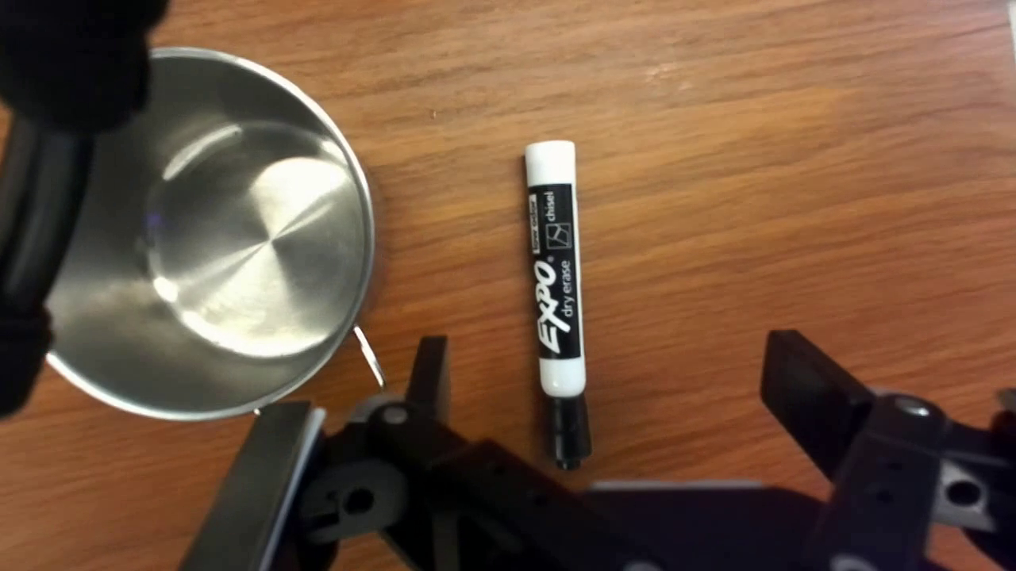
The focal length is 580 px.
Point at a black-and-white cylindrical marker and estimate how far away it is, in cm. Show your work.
Location: (552, 153)
Endpoints: (549, 141), (567, 468)
Apparent span = sqrt((567 - 549)^2 + (468 - 141)^2) = 327 px
Real span ≈ 12.9 cm
Depth = focal length * real span / apparent span = 580 * 12.9 / 327 = 22.9 cm
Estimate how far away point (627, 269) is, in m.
0.242
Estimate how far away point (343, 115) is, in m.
0.230
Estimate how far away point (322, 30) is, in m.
0.228
